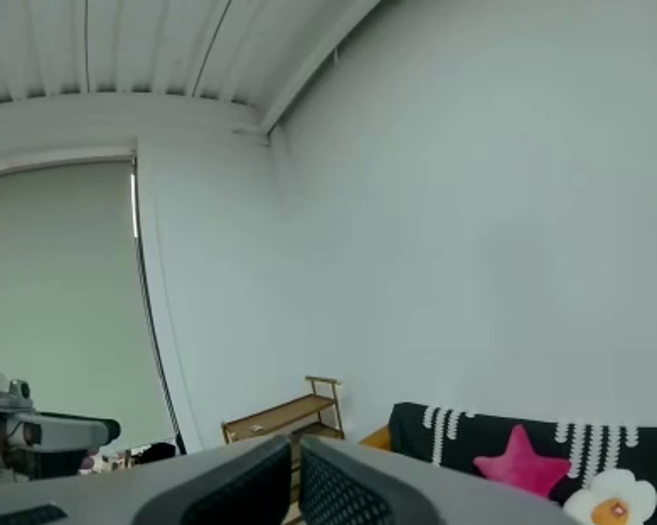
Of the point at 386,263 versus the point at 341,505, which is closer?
the point at 341,505

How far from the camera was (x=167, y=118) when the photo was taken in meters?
1.735

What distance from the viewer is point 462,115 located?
1.112 meters

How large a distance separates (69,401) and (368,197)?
2.179m

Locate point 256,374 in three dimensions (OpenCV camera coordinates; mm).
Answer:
(-480, 745, 1553)

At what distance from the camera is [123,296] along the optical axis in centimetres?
131.8

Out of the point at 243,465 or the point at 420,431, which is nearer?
the point at 243,465

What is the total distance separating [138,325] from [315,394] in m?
1.309

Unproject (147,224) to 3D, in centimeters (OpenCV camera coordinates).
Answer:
(-118.0, -30.4, 148.1)

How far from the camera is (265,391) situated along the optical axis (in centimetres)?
153.9

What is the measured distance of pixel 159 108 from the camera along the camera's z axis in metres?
1.718

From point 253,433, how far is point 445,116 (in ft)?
6.146

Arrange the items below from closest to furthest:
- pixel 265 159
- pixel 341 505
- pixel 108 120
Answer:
pixel 341 505
pixel 108 120
pixel 265 159

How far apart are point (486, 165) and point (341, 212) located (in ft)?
2.929

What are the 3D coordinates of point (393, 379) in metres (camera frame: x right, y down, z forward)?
(0.384, 0.649, 1.335)

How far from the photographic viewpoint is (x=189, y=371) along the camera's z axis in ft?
4.336

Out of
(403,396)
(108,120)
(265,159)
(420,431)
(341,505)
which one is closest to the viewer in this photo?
(341,505)

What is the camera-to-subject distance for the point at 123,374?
1.157 meters

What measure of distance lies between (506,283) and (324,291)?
113.8 centimetres

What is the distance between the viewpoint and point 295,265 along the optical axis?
202.0cm

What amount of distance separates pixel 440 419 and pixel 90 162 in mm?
2784

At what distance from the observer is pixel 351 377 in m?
1.571

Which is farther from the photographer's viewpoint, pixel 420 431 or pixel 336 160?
pixel 336 160
